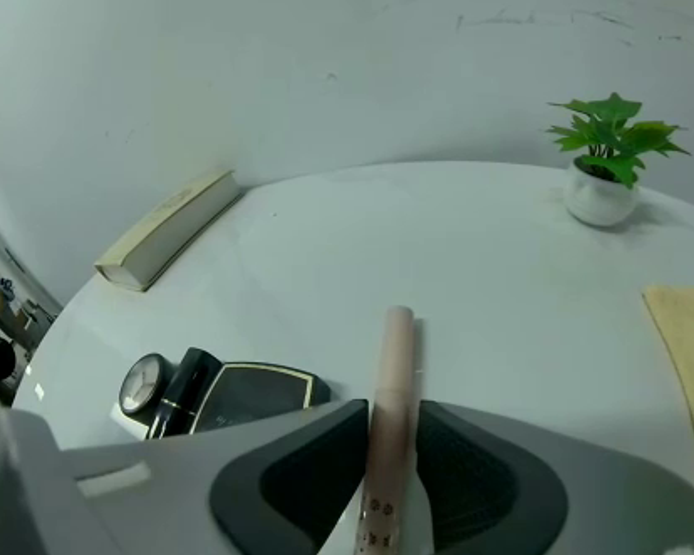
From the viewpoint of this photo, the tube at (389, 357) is 0.122m away.
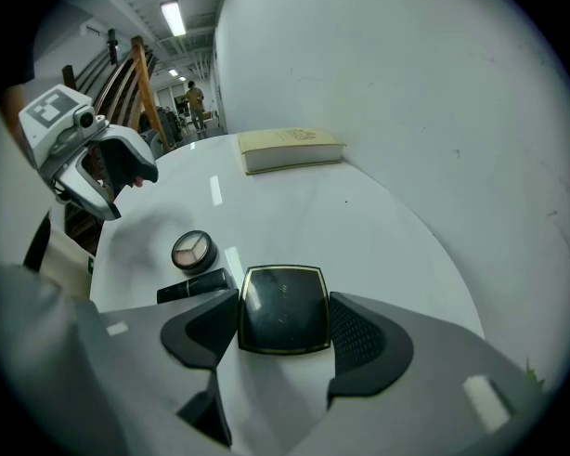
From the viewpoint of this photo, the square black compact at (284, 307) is 0.090m away.
